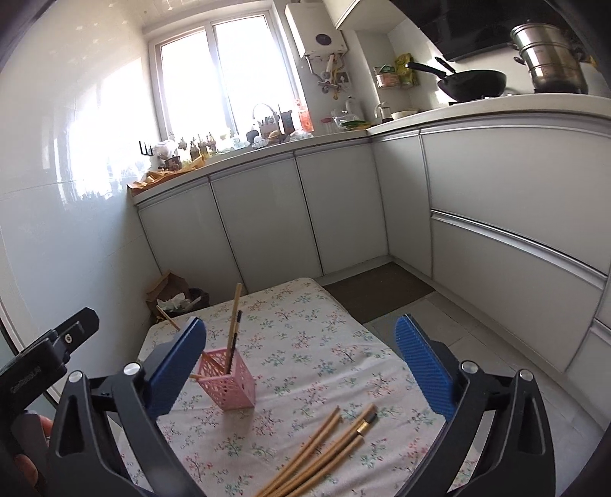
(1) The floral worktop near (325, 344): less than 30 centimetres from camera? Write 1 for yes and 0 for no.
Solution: 0
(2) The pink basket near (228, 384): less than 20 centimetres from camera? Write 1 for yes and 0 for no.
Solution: 0
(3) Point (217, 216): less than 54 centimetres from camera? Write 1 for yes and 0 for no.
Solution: 0
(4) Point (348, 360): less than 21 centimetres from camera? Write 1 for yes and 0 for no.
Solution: 0
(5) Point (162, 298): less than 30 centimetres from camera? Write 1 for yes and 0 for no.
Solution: 0
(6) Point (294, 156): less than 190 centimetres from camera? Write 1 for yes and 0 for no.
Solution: 1
